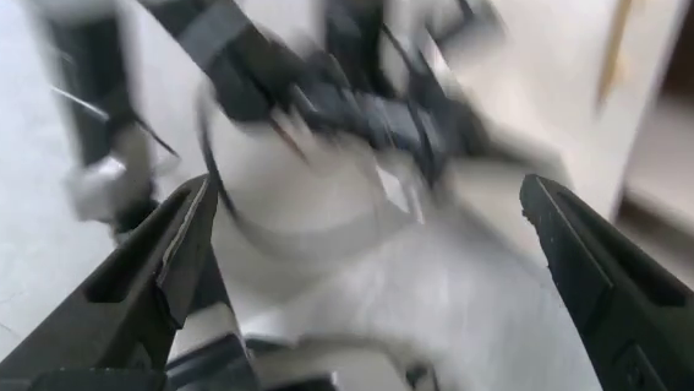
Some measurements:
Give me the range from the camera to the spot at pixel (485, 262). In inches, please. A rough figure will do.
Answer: 38
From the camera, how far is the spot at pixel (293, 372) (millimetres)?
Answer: 806
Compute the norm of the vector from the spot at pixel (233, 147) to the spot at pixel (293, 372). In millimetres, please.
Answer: 467
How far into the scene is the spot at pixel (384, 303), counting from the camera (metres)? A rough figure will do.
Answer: 0.98
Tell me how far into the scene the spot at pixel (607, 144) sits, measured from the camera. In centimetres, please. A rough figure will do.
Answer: 55
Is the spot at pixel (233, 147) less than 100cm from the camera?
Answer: yes
